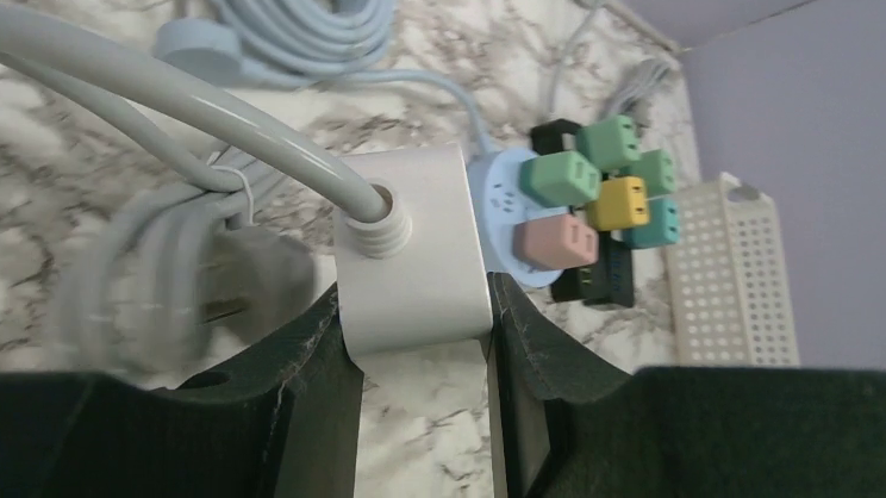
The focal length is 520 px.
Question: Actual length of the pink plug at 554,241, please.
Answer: 2.3 inches.

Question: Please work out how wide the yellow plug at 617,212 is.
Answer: 1.9 inches.

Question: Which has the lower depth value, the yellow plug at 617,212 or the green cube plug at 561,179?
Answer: The green cube plug.

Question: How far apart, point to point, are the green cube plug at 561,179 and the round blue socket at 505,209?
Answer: 1.8 inches.

